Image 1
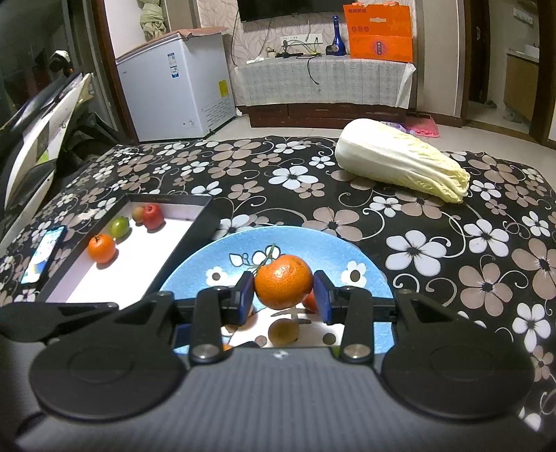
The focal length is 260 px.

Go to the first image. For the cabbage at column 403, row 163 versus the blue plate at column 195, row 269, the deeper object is the cabbage.
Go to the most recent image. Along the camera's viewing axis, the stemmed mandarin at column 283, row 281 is 13.3 cm out.
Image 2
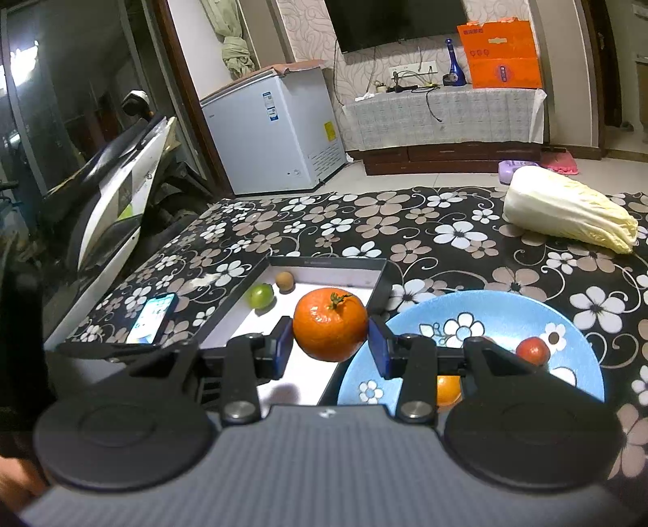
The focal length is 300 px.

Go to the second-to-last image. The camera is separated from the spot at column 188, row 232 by 26.5 cm.
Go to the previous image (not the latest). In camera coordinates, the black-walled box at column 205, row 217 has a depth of 29.9 cm.
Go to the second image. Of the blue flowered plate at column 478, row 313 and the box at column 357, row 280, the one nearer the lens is the blue flowered plate.
